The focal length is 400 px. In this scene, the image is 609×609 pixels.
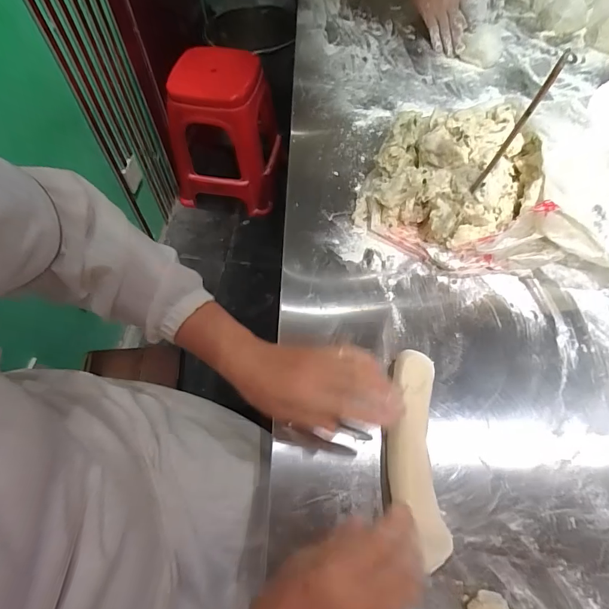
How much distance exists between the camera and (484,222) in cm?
50.3

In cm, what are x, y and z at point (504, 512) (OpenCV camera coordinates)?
(20.7, 21.5, 40.9)

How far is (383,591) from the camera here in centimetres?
28.4

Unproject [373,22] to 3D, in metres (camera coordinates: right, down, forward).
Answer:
(0.143, -0.584, 0.819)

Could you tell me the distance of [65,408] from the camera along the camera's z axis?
0.41 m

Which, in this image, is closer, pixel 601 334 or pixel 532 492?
pixel 532 492

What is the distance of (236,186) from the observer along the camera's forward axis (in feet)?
4.89

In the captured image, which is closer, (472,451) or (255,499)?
(472,451)

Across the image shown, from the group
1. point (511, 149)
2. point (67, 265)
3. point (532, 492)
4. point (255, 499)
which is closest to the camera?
point (67, 265)

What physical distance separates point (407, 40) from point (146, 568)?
972 mm

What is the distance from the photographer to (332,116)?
68.5 centimetres

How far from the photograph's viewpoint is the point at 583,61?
2.533 ft

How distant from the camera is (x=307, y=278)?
0.54 metres

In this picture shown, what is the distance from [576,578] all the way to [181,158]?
61.67 inches

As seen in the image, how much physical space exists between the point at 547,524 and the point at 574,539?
0.03 m

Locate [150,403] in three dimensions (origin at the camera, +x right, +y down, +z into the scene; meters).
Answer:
(-0.208, 0.134, 0.536)

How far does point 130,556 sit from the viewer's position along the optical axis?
378 mm

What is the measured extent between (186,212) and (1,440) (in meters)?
1.50

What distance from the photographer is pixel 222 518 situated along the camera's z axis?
47.7 cm

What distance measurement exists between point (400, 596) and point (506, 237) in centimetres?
40.4

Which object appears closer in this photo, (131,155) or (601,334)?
(601,334)

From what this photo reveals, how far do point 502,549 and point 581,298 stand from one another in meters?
0.33

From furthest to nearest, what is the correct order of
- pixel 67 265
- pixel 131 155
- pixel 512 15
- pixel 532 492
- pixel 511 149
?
pixel 131 155 → pixel 512 15 → pixel 511 149 → pixel 532 492 → pixel 67 265
